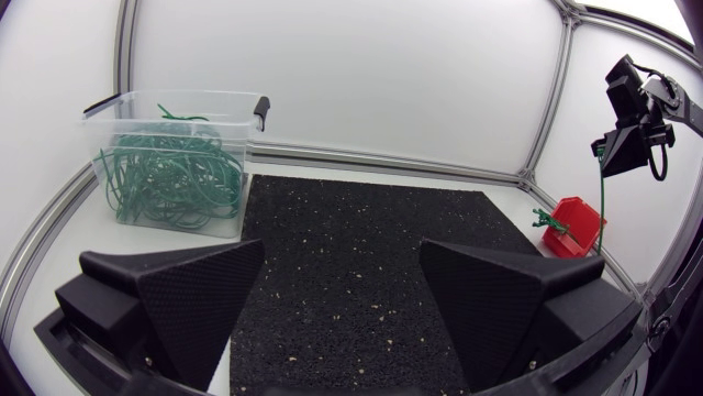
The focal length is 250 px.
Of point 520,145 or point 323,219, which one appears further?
point 520,145

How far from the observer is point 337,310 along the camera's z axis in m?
0.254

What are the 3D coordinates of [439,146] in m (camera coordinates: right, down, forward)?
(0.292, -0.096, 0.693)

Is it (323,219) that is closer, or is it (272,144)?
(323,219)

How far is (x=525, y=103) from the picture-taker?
0.678m

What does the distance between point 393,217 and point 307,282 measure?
0.221 meters

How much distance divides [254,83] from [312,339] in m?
0.511

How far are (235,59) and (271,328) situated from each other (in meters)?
0.520

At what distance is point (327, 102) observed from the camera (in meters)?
0.571

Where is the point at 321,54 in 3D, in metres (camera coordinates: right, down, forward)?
(-0.045, -0.281, 0.510)

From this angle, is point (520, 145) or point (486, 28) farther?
point (520, 145)

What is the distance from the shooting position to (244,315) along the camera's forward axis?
0.220 metres

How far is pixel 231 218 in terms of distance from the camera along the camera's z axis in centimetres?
31.3

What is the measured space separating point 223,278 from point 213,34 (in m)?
0.561

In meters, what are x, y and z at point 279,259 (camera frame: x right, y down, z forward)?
(-0.080, 0.103, 0.305)

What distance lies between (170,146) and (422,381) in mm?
371

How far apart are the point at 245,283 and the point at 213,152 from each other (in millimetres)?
208

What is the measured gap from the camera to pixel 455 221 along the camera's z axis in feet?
1.550

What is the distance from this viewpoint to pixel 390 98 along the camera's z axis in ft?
1.948

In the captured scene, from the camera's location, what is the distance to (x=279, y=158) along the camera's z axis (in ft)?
1.861

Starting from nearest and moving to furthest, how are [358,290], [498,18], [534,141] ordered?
[358,290] < [498,18] < [534,141]

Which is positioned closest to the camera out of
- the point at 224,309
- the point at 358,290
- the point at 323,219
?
the point at 224,309

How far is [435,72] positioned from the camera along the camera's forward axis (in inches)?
22.70
